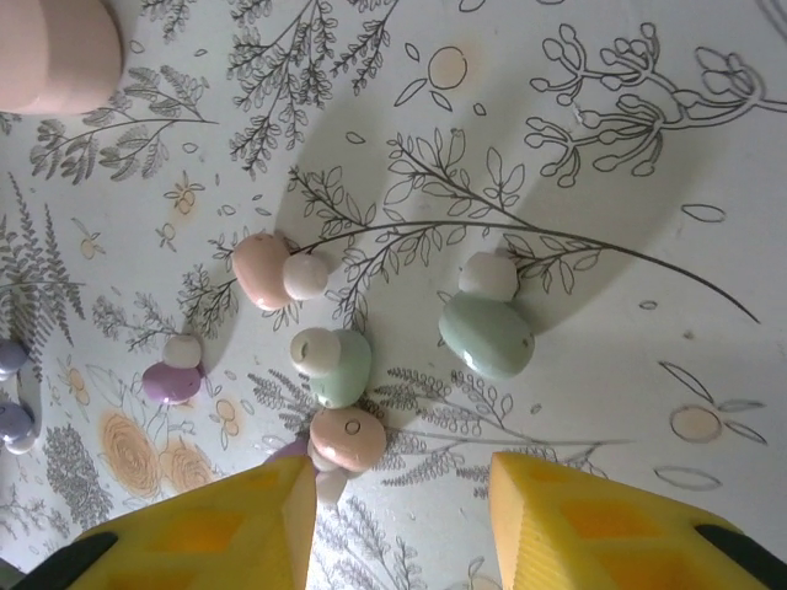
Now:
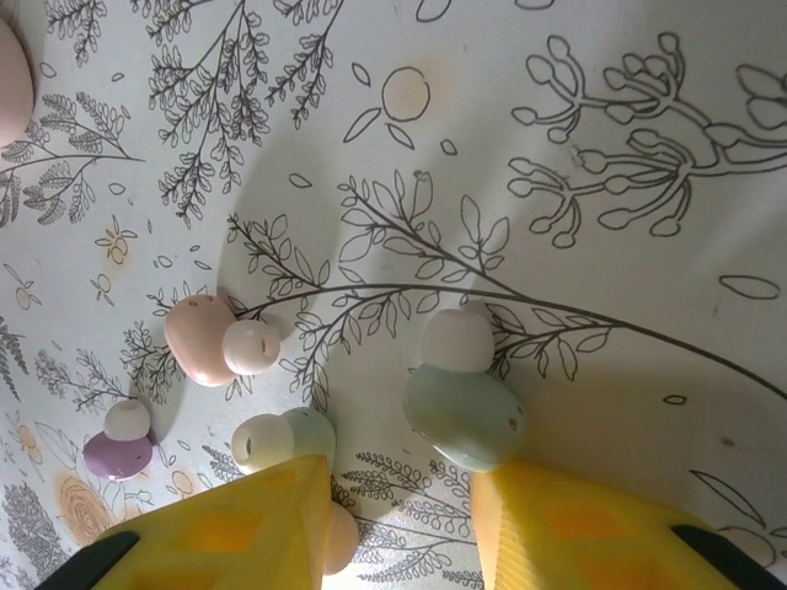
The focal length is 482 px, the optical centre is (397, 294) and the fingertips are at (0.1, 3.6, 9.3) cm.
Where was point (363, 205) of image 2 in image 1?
[407, 157]
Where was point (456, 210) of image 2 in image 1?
[483, 159]
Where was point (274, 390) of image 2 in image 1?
[319, 318]
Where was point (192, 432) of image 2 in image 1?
[239, 362]
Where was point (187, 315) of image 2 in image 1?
[254, 247]
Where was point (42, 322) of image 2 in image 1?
[104, 270]
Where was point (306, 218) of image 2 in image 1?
[358, 168]
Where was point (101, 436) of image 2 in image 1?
[159, 365]
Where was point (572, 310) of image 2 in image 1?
[571, 236]
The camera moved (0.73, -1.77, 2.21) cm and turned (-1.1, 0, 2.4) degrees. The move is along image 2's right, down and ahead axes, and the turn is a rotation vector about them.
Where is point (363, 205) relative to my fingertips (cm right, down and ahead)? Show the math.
Match in image 1: (407, 157)
Lens distortion: small
With the camera's turn undone = (407, 157) rotated by (1.1, 0, -2.4) degrees = (401, 147)
Disparity in y = 147 - 205 = -58 px
Pixels from centre = 147 - 294 = -147 px
Depth = (focal length · move down - pixels from centre · move ahead) / disparity = (482 · (-1.77) - (-147) · 2.21) / (-58) = (-853.14 - (-324.87)) / (-58) = -528.27 / (-58) = 9.1 cm
Right of the camera = (x - centre x) · depth / focal length = (363 - 397) · 9.1 / 482 = -0.6 cm
Down from the camera = (y - centre y) · depth / focal length = (205 - 294) · 9.1 / 482 = -1.7 cm
From the fingertips = (right, down, depth) - fingertips = (-0.6, -1.7, 9.1) - (0.1, 3.6, 9.3) = (-0.7, -5.3, -0.2) cm
If I closed now, would that point be between the fingertips? no
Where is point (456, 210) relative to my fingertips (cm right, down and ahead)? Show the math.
Match in image 1: (483, 159)
Lens distortion: small
With the camera's turn undone = (483, 159) rotated by (1.1, 0, -2.4) degrees = (478, 145)
Disparity in y = 145 - 210 = -65 px
Pixels from centre = 145 - 294 = -149 px
Depth = (focal length · move down - pixels from centre · move ahead) / disparity = (482 · (-1.77) - (-149) · 2.21) / (-65) = (-853.14 - (-329.29)) / (-65) = -523.85 / (-65) = 8.1 cm
Right of the camera = (x - centre x) · depth / focal length = (456 - 397) · 8.1 / 482 = 1.0 cm
Down from the camera = (y - centre y) · depth / focal length = (210 - 294) · 8.1 / 482 = -1.4 cm
From the fingertips = (right, down, depth) - fingertips = (1.0, -1.4, 8.1) - (0.1, 3.6, 9.3) = (0.9, -5.0, -1.2) cm
If I closed now, would that point be between the fingertips? no
